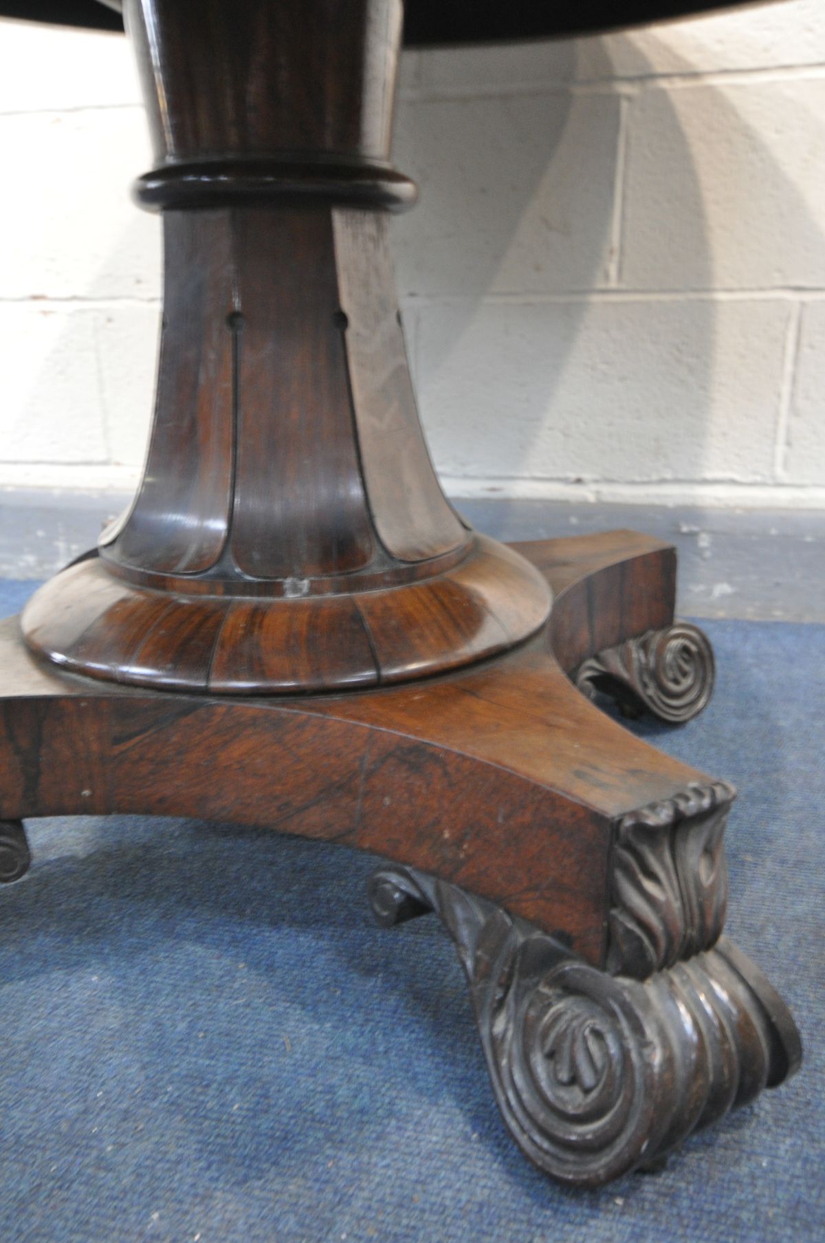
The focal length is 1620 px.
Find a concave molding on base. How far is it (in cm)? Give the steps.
Location: (283, 629)
Opposite edges: (26, 640), (544, 618)
Apparent size = √((544 - 26)² + (640 - 618)²) = 518 px
Physical size ≈ 28.7 cm
Distance from the camera = focal length · physical size / apparent size = 1620 · 28.7 / 518 = 89.8 cm
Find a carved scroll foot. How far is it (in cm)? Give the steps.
Location: (601, 1036)
Opposite edges: (378, 914), (747, 1100)
Apparent size = √((747 - 378)² + (1100 - 914)²) = 413 px
Physical size ≈ 19.6 cm
Distance from the camera = focal length · physical size / apparent size = 1620 · 19.6 / 413 = 76.9 cm
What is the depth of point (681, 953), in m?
0.77
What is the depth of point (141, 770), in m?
0.88
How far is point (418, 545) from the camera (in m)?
0.95
